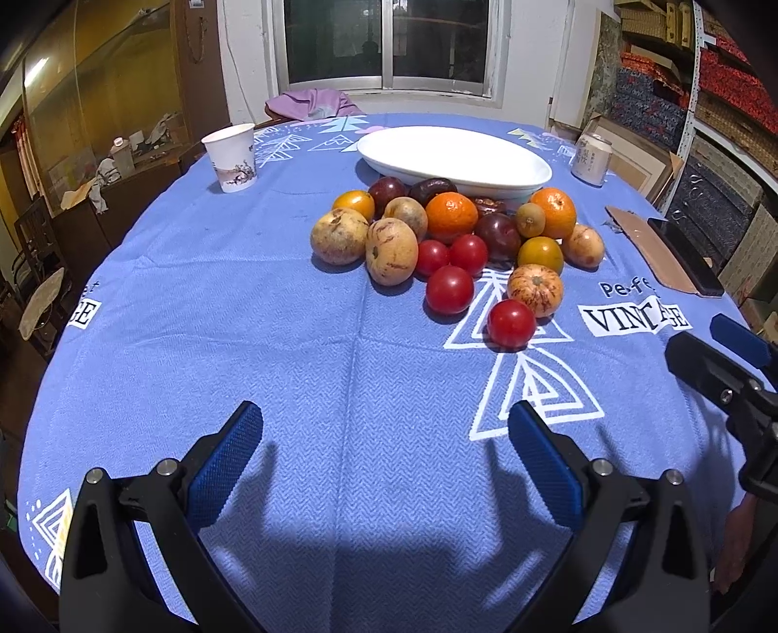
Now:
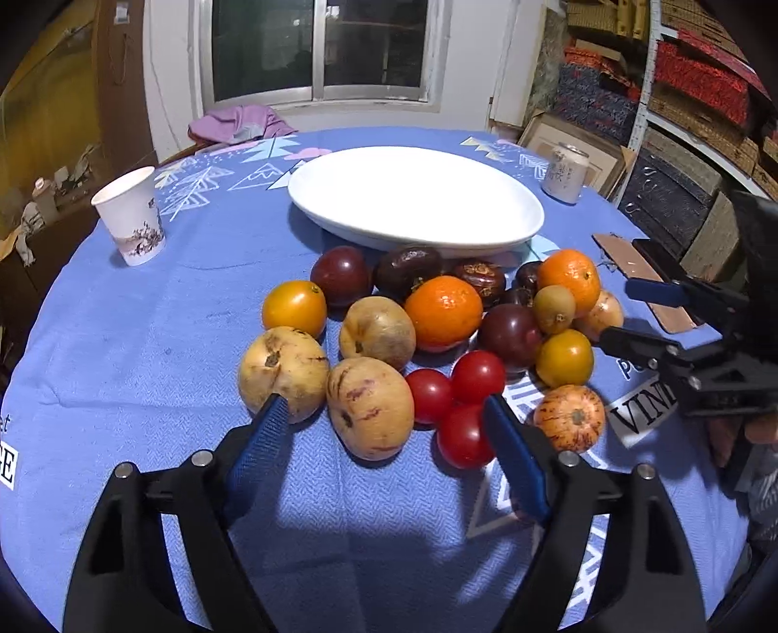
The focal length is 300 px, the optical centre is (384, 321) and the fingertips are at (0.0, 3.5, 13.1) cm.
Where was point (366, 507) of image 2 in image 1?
[376, 313]
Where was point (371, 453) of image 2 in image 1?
[385, 269]
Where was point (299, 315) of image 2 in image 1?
[355, 207]
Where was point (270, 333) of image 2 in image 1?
[336, 210]
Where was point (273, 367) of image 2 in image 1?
[335, 223]
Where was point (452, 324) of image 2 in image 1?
[454, 218]
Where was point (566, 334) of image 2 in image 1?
[540, 238]
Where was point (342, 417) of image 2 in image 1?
[372, 253]
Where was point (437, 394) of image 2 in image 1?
[436, 252]
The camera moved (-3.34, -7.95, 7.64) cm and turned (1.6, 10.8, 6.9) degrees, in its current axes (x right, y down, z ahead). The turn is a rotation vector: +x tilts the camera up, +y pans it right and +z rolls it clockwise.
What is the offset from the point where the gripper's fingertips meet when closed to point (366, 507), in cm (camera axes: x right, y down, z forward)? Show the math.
Match in image 1: (376, 313)
Lens distortion: too large to triangulate
Depth by eye ≈ 11.5 cm
Right of the camera ≈ -0.8 cm
Down from the camera ≈ 8.3 cm
From the fingertips = (right, down, depth) - fingertips = (-0.8, 8.3, 11.5) - (0.0, 3.5, 13.1) = (-0.8, 4.8, -1.6) cm
Would closing now pinch that exact spot? no
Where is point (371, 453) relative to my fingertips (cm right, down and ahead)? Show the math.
Match in image 1: (385, 269)
Lens distortion: small
With the camera's turn undone = (385, 269) rotated by (-1.6, -10.8, -6.9) degrees = (322, 280)
Disparity in y = 280 - 453 = -173 px
Pixels from centre = 280 - 321 = -41 px
Depth = (focal length * move down - pixels from centre * move ahead) / disparity = (300 * (-7.95) - (-41) * 7.64) / (-173) = (-2385 - (-313.24)) / (-173) = -2071.76 / (-173) = 12.0 cm
Right of the camera ≈ -0.6 cm
Down from the camera ≈ 5.7 cm
From the fingertips = (right, down, depth) - fingertips = (-0.6, 5.7, 12.0) - (0.0, 3.5, 13.1) = (-0.6, 2.2, -1.1) cm
Would closing now pinch that exact spot? no
